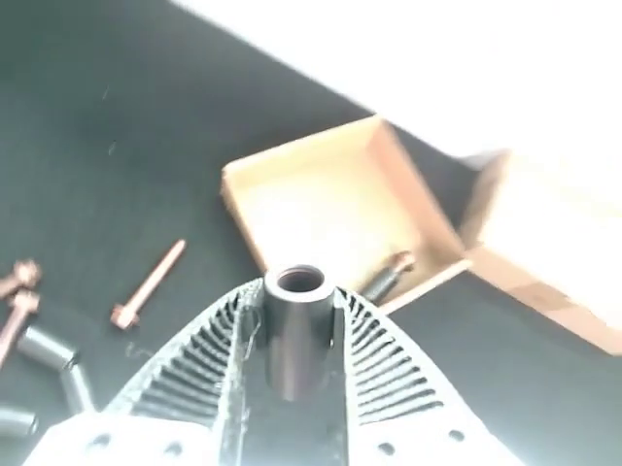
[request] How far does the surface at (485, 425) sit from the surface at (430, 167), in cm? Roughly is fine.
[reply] 25 centimeters.
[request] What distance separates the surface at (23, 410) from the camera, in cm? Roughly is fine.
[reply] 30 centimeters.
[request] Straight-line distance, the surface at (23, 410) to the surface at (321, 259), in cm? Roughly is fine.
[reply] 24 centimeters.
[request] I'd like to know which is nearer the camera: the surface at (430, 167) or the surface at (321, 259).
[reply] The surface at (321, 259).
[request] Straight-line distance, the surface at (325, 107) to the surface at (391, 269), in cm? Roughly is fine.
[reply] 19 centimeters.
